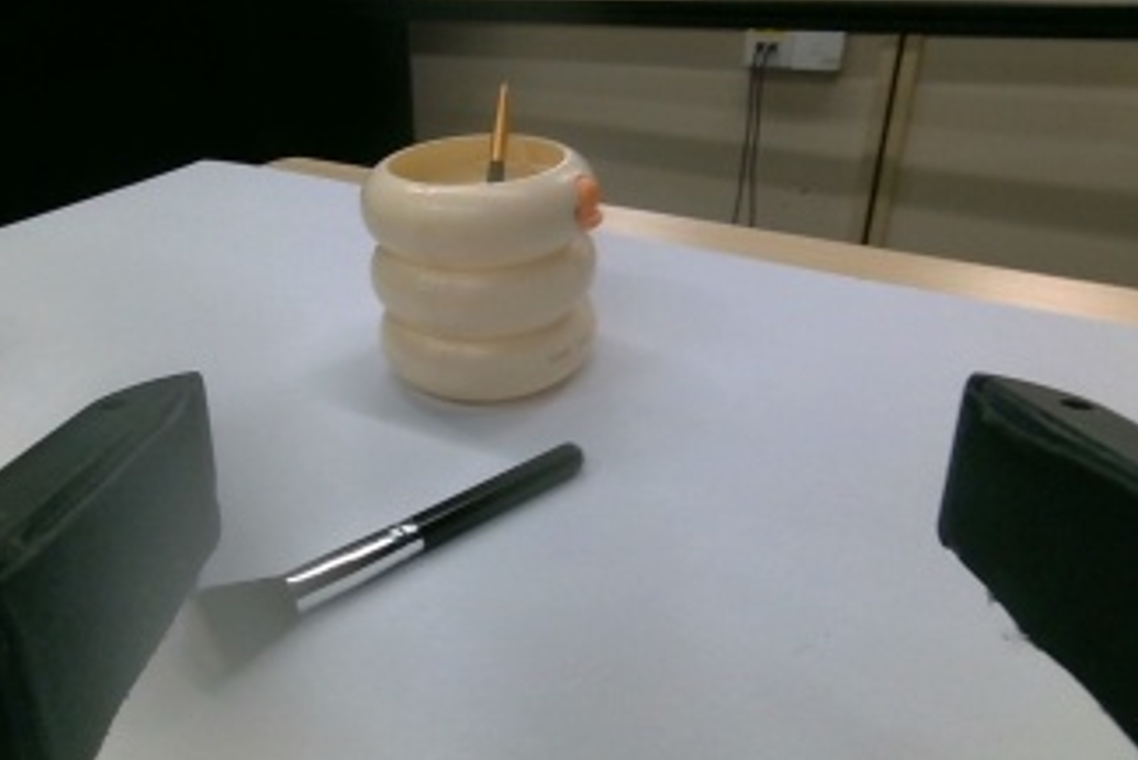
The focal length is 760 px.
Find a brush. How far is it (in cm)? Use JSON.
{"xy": [407, 541], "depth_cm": 25.3}
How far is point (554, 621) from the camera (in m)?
0.23
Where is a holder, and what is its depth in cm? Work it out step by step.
Location: (481, 264)
Opposite edges: (372, 267), (593, 267)
Apparent span = 593 - 372 = 221 px
Actual span ≈ 9.5 cm
Depth = focal length × actual span / apparent span = 760 × 9.5 / 221 = 32.7 cm
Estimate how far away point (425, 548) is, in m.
0.26
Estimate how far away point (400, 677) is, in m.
0.22
